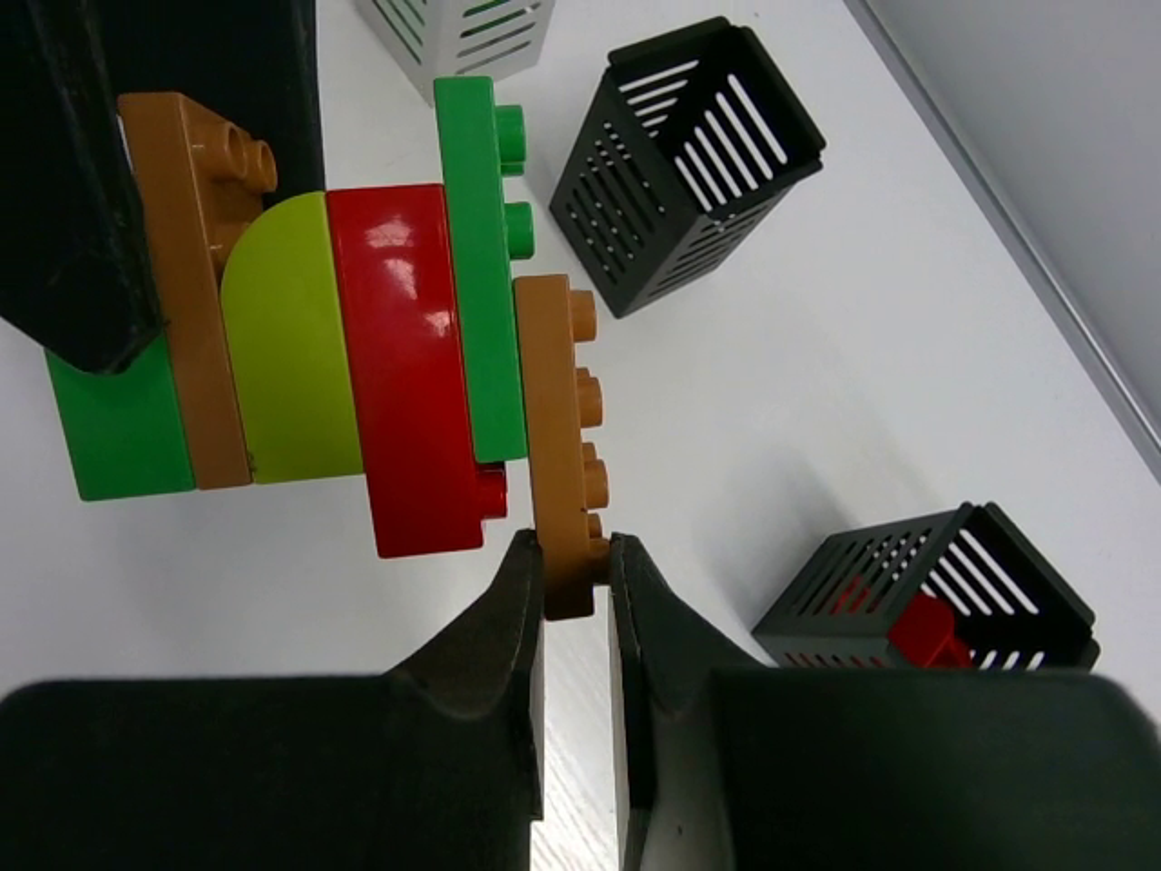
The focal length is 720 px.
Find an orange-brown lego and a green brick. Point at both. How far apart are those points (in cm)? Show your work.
Orange-brown lego: at (554, 316), depth ≈ 12.2 cm
Green brick: at (481, 137), depth ≈ 11.4 cm
Offset in the image plane ≈ 3.0 cm
Depth offset = 12.2 - 11.4 = 0.8 cm
Straight-line distance = √(offset in the image plane² + depth offset²) = √(3.0² + 0.8²) = 3.1 cm
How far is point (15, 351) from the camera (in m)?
0.298
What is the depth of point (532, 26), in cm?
37.7
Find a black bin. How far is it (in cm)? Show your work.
Pixel: (699, 137)
Edge pixels: (561, 225), (786, 82)
Span in pixels = √((786 - 561)² + (225 - 82)²) = 267 px
True span ≈ 12.8 cm
Distance from the camera = focal length × true span / span in pixels = 720 × 12.8 / 267 = 34.5 cm
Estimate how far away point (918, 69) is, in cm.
52.5
